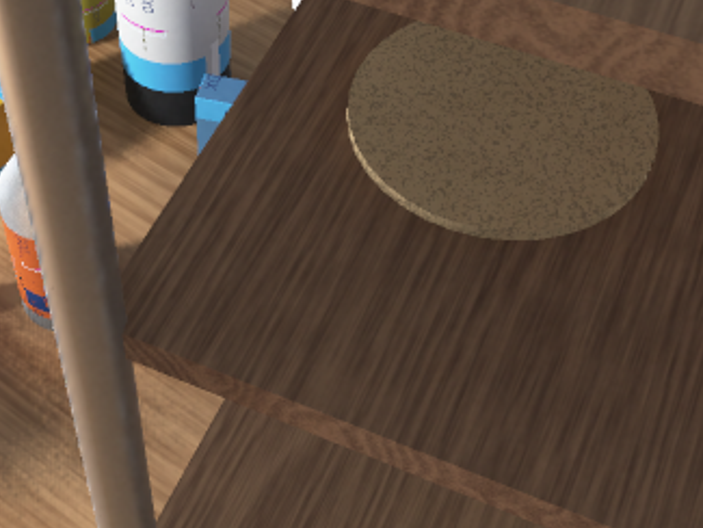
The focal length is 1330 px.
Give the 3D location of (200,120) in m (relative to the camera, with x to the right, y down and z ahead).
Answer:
(-0.114, -0.108, 0.989)

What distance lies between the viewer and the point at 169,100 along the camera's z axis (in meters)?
1.045

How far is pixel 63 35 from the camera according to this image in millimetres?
273

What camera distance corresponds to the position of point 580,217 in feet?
1.295

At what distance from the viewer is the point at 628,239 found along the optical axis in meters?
0.396

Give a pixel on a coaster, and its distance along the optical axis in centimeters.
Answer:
(498, 135), 41.3 centimeters

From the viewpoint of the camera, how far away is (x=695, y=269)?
39.0 cm

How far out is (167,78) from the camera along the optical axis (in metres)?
1.025

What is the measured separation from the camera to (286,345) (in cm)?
36.7

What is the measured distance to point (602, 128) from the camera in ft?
1.367

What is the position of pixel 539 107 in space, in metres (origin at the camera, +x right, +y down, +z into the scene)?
(0.058, -0.049, 0.421)
